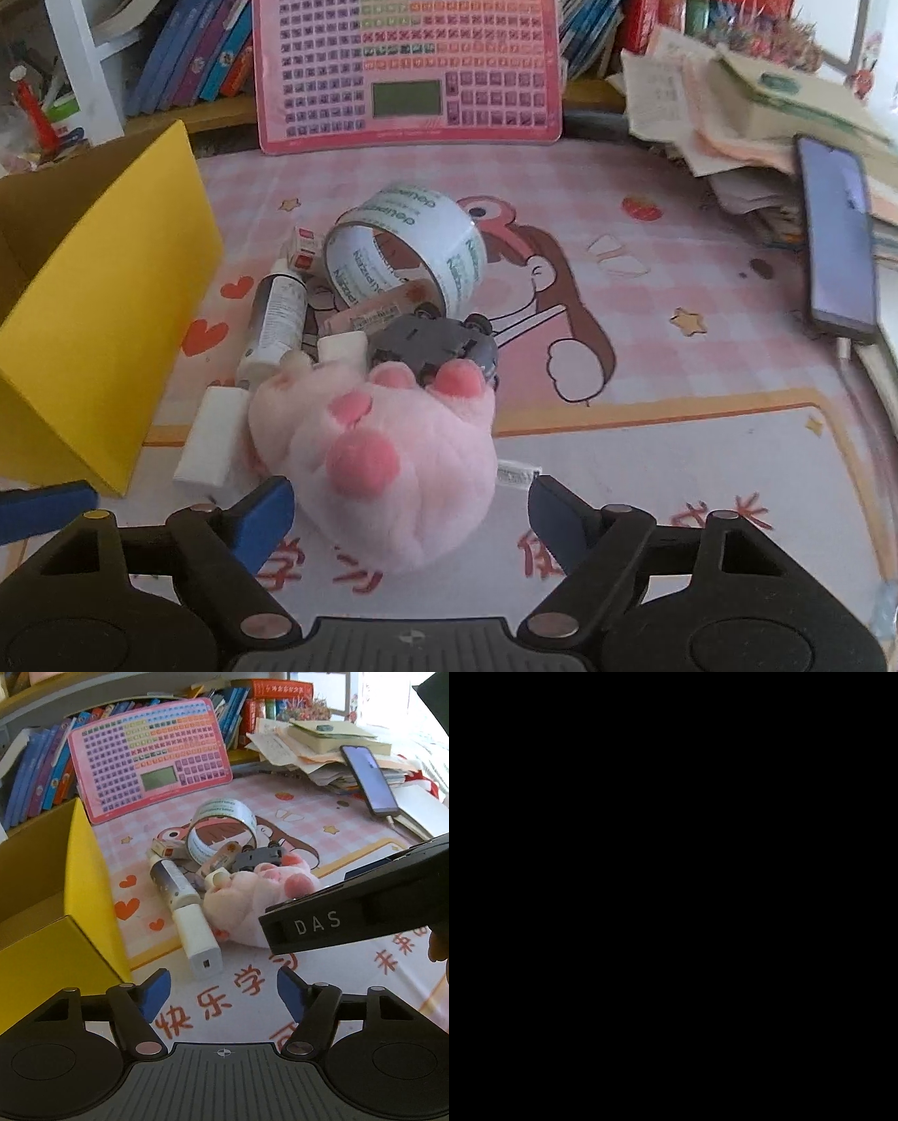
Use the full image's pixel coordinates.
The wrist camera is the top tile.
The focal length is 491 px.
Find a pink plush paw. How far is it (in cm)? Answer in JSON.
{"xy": [386, 463], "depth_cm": 15.1}
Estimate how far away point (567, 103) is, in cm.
45.0
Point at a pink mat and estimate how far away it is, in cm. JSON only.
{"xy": [653, 391], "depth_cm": 25.3}
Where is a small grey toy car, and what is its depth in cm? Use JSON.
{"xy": [431, 339], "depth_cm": 22.9}
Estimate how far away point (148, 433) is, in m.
0.257
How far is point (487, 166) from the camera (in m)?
0.426
